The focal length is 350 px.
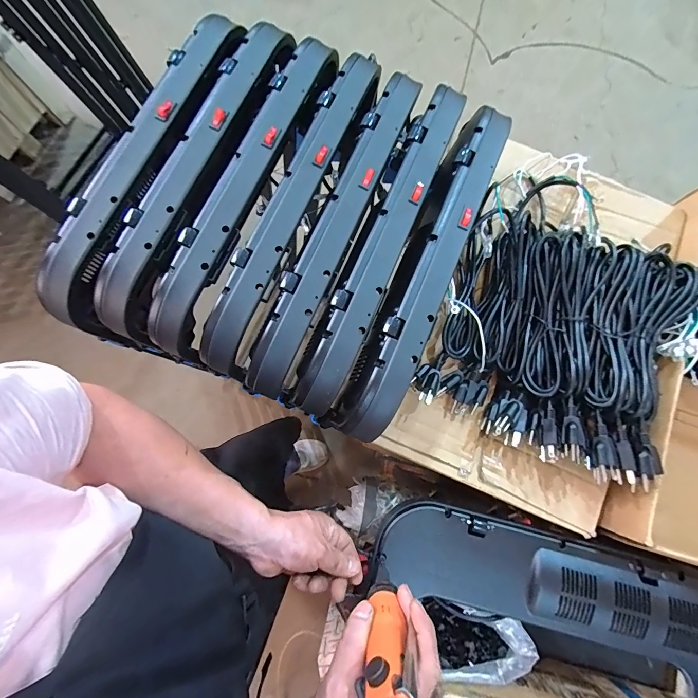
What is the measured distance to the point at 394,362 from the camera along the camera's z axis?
376 mm

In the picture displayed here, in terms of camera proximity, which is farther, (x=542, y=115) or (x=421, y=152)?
(x=542, y=115)

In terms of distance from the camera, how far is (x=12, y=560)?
18.9 centimetres

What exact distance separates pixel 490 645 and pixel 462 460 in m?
0.30

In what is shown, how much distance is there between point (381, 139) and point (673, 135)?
86.24 inches

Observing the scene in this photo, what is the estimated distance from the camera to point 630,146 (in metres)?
1.80

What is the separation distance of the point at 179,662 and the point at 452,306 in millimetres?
457

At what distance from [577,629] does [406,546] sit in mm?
238

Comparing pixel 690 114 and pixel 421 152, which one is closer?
pixel 421 152

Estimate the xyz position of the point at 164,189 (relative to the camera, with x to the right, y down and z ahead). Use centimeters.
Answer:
(-21.5, -18.6, 40.9)

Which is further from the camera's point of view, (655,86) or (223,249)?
(655,86)

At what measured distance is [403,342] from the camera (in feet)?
1.25

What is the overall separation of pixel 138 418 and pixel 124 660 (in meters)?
0.22

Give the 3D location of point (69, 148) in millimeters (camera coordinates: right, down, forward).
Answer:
(-1279, -919, 1602)

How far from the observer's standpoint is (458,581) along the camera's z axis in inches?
18.74

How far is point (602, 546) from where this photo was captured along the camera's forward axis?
1.595 ft

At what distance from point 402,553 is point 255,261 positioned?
1.397ft

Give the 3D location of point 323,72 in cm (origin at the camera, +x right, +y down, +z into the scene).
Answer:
(-3.4, -36.2, 45.8)

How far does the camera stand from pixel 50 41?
127.8cm

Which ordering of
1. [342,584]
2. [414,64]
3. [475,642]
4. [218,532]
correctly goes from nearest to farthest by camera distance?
[218,532], [342,584], [475,642], [414,64]

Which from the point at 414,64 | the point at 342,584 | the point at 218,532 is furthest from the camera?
the point at 414,64

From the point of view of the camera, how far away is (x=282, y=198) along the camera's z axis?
0.41 metres

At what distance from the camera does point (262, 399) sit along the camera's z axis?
136.6 cm
